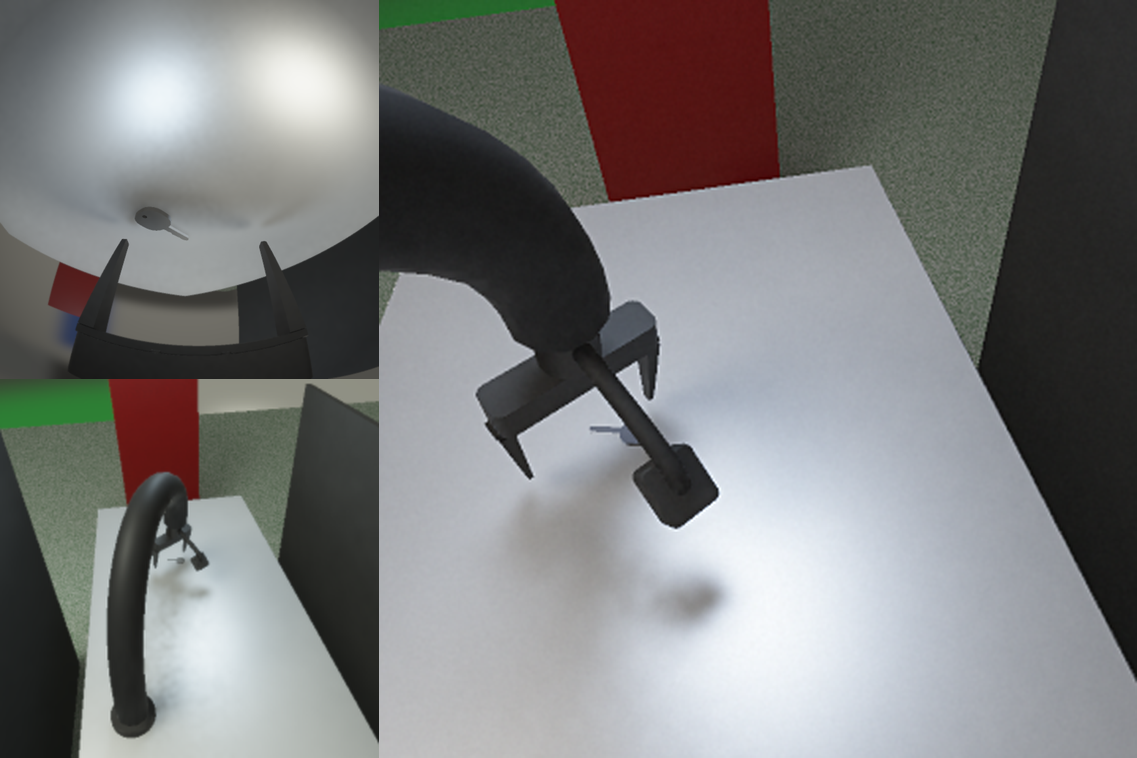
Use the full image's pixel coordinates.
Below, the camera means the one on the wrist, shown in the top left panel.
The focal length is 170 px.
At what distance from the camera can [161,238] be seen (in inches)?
6.33

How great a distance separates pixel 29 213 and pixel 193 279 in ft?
0.952

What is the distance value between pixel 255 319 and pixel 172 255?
53.7cm

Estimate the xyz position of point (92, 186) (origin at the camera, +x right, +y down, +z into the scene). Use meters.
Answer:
(-0.070, -0.002, 0.109)

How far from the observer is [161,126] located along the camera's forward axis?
0.250ft

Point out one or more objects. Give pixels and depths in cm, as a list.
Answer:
- key (157, 221): 13.0 cm

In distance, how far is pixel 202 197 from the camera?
0.371 ft

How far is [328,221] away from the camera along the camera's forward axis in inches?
5.39

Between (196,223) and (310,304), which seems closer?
(196,223)

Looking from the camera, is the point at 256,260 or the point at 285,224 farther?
the point at 256,260

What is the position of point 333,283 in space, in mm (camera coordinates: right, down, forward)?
(406, 264, 303)

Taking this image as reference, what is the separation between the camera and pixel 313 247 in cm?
18.6

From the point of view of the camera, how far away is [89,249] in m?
0.207

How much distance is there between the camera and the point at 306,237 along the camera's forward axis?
16.0cm

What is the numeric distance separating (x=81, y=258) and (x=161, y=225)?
0.233 metres

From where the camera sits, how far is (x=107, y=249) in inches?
7.72

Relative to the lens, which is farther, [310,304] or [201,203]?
[310,304]

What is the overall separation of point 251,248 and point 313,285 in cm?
41.5
